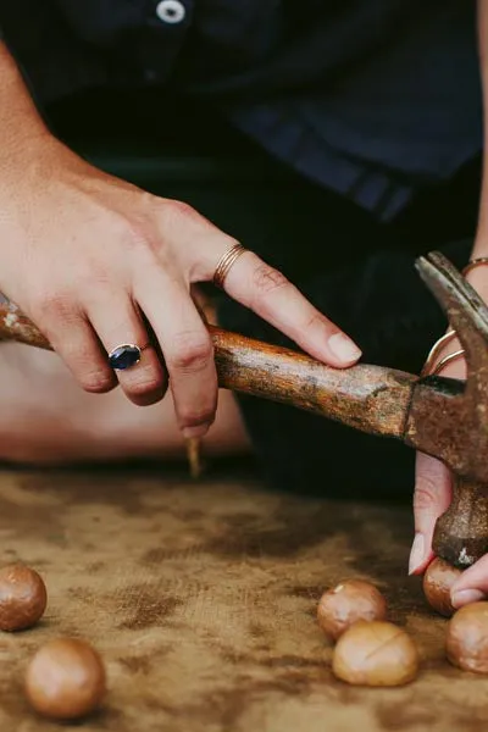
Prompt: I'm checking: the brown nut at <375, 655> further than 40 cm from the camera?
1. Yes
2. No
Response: 1

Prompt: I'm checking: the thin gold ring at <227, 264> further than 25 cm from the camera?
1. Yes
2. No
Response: 1

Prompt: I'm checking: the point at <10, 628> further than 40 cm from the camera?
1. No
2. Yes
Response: 2

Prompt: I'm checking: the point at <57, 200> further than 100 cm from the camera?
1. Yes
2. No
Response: 2

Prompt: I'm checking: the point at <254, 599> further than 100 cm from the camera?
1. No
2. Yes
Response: 1

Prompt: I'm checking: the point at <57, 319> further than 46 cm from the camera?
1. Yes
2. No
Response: 1

